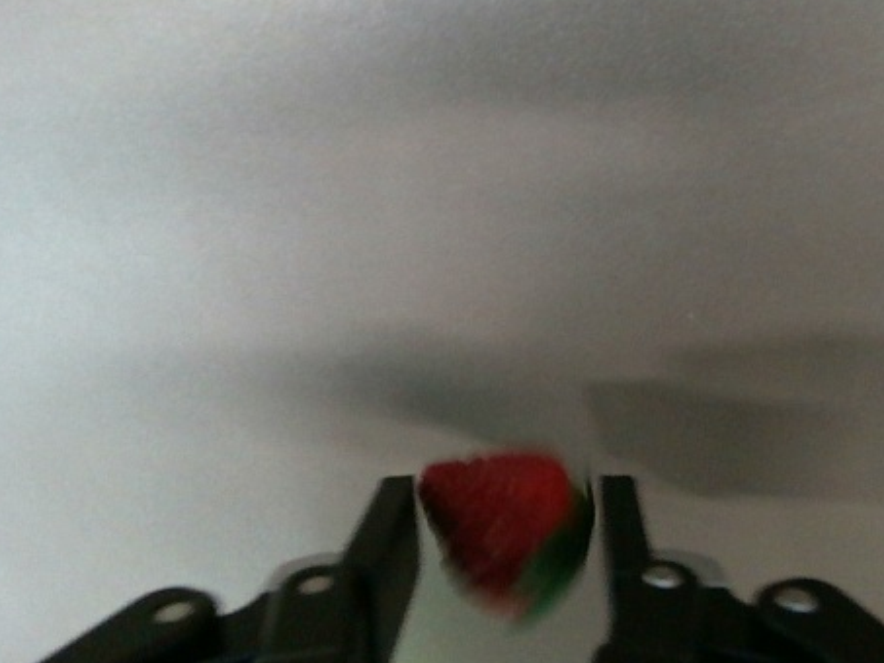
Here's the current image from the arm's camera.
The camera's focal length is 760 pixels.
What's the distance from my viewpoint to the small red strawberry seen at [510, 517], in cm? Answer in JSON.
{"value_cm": 14.5}
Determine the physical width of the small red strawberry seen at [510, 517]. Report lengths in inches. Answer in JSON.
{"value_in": 1.2}
